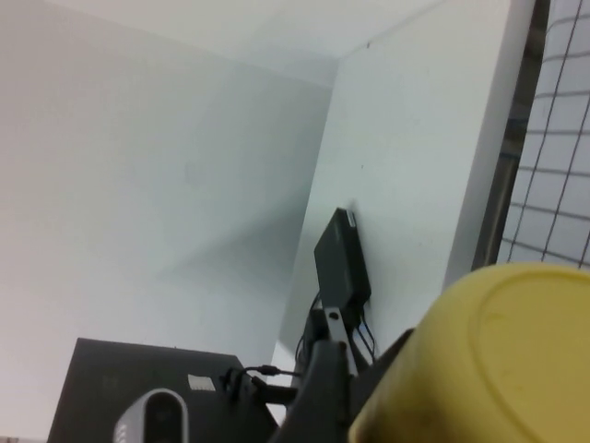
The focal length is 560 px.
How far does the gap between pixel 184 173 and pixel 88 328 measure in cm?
39.0

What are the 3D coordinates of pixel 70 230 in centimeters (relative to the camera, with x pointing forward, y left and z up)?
(116.2, 44.9, -0.4)

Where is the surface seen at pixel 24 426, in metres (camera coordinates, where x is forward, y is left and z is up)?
(1.183, 0.554, -0.419)

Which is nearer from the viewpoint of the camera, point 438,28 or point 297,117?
point 438,28

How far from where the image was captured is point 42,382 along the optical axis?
118.3 centimetres

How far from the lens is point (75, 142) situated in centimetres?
114.4

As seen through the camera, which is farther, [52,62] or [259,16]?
[52,62]

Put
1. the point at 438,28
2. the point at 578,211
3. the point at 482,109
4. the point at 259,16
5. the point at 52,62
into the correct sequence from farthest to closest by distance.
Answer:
the point at 52,62, the point at 259,16, the point at 438,28, the point at 482,109, the point at 578,211

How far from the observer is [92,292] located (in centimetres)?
118.8

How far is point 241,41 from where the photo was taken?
3.542 ft

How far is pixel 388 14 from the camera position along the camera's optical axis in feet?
2.72

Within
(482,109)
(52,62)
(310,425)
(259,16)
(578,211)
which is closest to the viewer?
(310,425)

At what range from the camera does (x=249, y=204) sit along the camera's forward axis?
4.111ft

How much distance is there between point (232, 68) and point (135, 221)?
38.8 centimetres

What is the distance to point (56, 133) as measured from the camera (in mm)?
1133

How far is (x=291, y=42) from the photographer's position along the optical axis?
1036 millimetres

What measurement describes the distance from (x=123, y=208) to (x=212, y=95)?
307 mm

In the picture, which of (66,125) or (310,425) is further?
(66,125)

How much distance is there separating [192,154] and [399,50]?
536 mm

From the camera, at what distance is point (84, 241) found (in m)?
1.17

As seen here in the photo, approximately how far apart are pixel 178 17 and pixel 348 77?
33.0cm

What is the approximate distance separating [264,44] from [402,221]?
524 mm

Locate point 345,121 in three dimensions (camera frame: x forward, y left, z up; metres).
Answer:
(0.997, -0.104, 0.191)
